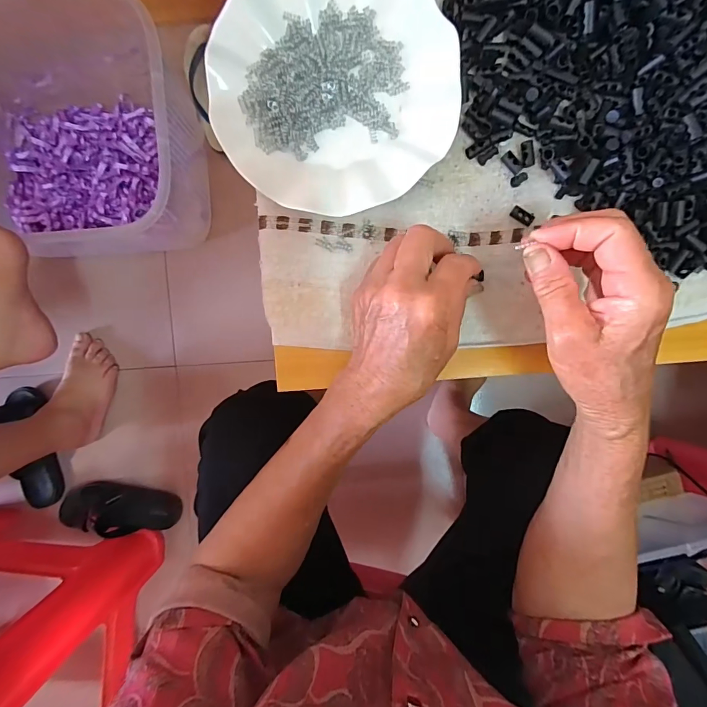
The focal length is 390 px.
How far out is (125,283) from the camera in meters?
0.82

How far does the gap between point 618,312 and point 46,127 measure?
1035mm

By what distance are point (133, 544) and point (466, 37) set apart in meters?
0.96

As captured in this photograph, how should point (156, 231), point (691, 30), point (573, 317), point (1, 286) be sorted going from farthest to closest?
1. point (156, 231)
2. point (1, 286)
3. point (691, 30)
4. point (573, 317)

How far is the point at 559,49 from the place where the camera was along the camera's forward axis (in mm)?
282

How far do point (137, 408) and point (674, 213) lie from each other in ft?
3.06

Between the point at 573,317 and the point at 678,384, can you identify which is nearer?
the point at 573,317

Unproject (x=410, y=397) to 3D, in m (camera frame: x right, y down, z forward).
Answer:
(0.039, 0.031, 0.274)

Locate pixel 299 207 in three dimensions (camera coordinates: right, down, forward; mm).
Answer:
(-41, -112, 301)

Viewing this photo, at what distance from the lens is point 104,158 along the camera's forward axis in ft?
2.49

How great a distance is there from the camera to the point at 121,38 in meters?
0.73

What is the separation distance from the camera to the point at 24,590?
0.95 metres

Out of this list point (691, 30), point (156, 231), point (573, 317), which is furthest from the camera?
point (156, 231)

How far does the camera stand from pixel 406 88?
0.31m

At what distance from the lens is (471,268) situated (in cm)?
27.5

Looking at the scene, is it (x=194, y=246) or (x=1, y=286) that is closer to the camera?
(x=1, y=286)

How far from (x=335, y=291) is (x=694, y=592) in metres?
0.65

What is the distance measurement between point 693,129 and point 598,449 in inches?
8.91

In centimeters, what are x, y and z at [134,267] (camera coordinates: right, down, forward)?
(-44.9, -17.6, 81.0)

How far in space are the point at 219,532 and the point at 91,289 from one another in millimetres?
721

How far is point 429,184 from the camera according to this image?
31.5 centimetres

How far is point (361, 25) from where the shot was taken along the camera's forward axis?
30.1cm

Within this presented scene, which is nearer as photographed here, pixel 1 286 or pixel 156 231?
pixel 1 286
